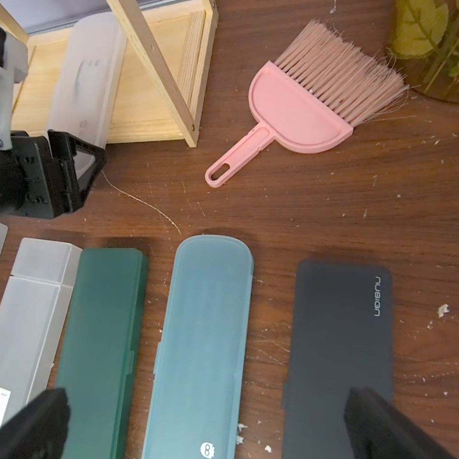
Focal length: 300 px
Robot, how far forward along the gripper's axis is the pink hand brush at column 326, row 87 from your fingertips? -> 28.0cm from the fingertips.
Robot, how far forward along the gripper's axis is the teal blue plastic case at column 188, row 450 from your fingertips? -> 8.0cm from the fingertips.
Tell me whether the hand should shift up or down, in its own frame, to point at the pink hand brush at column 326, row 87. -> The gripper should go up.
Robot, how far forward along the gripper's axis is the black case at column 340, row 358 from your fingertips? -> 9.8cm from the fingertips.
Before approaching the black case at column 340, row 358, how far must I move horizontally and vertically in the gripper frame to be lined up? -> Shift 10.8cm right and 8.6cm down.
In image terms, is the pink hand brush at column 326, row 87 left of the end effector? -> No
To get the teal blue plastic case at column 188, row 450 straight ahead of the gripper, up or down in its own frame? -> It's down.
